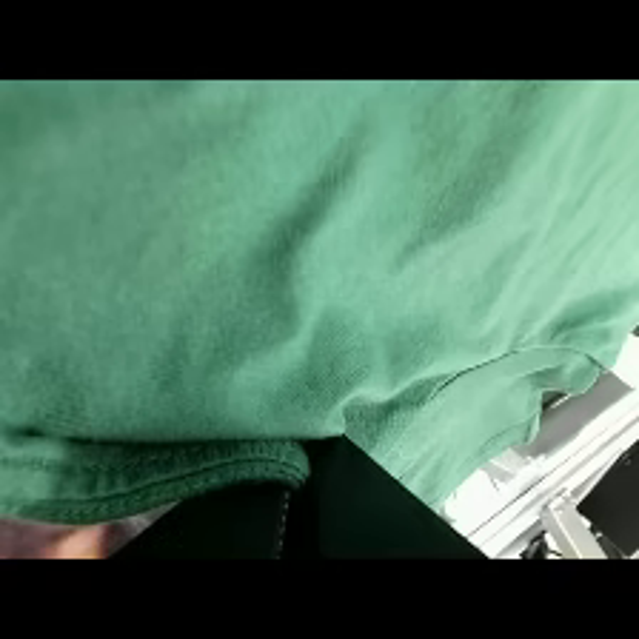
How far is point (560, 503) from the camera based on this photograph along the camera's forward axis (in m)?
0.590

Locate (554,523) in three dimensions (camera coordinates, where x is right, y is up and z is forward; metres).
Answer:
(0.218, -0.164, 0.581)

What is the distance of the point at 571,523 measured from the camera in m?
0.583

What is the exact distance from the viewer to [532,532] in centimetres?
64.1

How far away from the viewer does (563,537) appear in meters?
0.574

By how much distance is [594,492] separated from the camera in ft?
2.399

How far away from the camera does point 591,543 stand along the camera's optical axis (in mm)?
574

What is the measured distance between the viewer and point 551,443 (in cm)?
49.0

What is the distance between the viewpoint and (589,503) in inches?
29.11

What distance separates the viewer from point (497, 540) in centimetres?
58.3
